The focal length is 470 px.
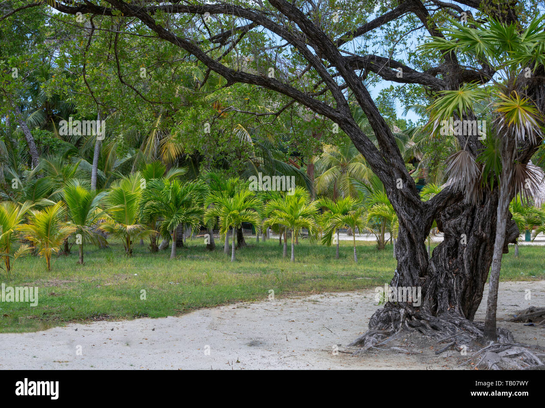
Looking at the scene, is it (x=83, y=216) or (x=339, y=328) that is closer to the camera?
(x=339, y=328)

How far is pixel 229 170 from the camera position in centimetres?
1158

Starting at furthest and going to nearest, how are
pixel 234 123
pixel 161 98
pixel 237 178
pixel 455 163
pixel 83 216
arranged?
pixel 237 178, pixel 83 216, pixel 234 123, pixel 161 98, pixel 455 163

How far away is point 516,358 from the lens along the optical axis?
5.76 meters

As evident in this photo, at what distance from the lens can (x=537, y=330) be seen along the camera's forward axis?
8014 mm

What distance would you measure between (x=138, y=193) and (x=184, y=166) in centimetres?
622

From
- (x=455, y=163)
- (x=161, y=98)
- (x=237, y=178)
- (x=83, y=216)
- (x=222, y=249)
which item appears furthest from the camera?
(x=222, y=249)

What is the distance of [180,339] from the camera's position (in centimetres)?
707

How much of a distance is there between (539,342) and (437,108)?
4.02m

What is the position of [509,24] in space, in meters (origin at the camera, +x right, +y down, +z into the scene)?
(3.84, -2.92, 7.58)

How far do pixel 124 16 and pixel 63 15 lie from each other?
1.10 metres

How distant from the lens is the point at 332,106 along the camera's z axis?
11002 mm

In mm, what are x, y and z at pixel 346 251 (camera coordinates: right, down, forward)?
(3371, 2153, 21270)

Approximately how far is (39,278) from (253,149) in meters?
7.44

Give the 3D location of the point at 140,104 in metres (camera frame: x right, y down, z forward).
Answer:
(-2.57, -1.93, 9.07)

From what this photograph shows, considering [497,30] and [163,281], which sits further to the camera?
[163,281]

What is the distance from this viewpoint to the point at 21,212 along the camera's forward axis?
11.6 m

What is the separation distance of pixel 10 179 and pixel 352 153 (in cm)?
1957

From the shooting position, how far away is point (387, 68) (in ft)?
29.5

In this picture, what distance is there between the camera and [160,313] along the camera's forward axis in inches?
338

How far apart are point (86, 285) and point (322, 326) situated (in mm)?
5890

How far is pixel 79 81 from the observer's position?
840 centimetres

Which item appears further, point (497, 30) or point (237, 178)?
point (237, 178)
